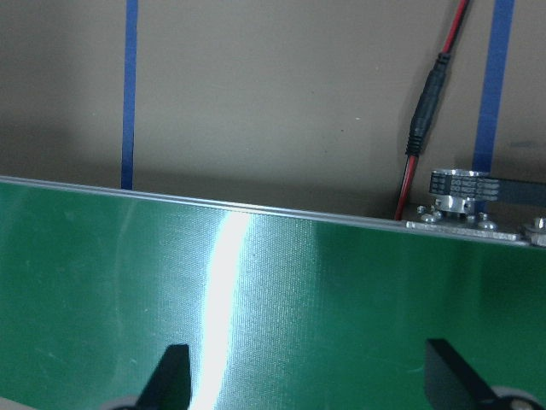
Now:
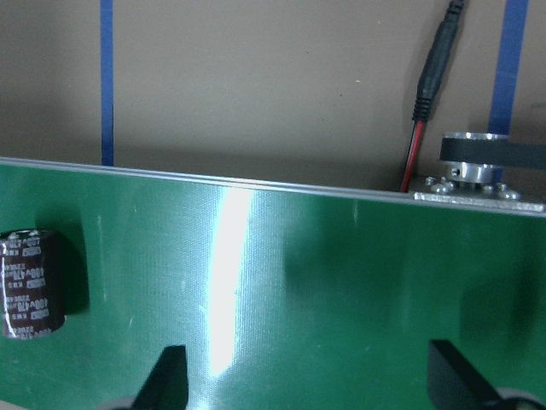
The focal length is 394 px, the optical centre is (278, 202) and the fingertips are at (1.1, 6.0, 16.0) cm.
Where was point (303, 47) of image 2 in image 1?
[308, 87]
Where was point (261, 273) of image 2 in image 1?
[258, 286]
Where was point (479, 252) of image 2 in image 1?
[461, 274]
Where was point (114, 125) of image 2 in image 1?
[134, 150]
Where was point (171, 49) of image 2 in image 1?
[190, 85]
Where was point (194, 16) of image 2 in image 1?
[211, 57]
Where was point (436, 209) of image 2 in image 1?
[424, 237]
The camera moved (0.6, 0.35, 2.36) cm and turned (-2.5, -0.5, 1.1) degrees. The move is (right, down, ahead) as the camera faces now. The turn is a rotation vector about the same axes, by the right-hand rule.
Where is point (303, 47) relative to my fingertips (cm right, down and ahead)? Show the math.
In image 1: (308, 87)
Lens distortion: small
Corrected for the turn = (308, 87) rotated by (2.5, 0.5, -1.1) degrees = (309, 67)
Parallax in y = 67 - 47 = 20 px
Pixels from centre = 67 - 202 = -135 px
Depth = (focal length * move down - pixels from centre * move ahead) / parallax = (394 * 0.35 - (-135) * 2.36) / 20 = (137.9 - (-318.6)) / 20 = 456.5 / 20 = 22.8 cm
Right of the camera = (x - centre x) * depth / focal length = (303 - 278) * 22.8 / 394 = 1.4 cm
Down from the camera = (y - centre y) * depth / focal length = (47 - 202) * 22.8 / 394 = -9.0 cm
Offset = (right, down, depth) - fingertips = (1.4, -9.0, 22.8) - (1.1, 6.0, 16.0) = (0.3, -15.0, 6.8) cm
Between the fingers? no
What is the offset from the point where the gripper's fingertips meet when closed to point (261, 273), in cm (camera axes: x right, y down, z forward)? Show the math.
In image 1: (258, 286)
Lens distortion: small
Corrected for the turn = (258, 286) rotated by (2.5, 0.5, -1.1) degrees = (263, 268)
Parallax in y = 268 - 273 = -5 px, too small to triangulate
Estimated depth ~ 18.1 cm
Right of the camera = (x - centre x) * depth / focal length = (261 - 278) * 18.1 / 394 = -0.8 cm
Down from the camera = (y - centre y) * depth / focal length = (273 - 202) * 18.1 / 394 = 3.3 cm
Offset = (right, down, depth) - fingertips = (-0.8, 3.3, 18.1) - (1.1, 6.0, 16.0) = (-1.9, -2.7, 2.1) cm
Between the fingers? no
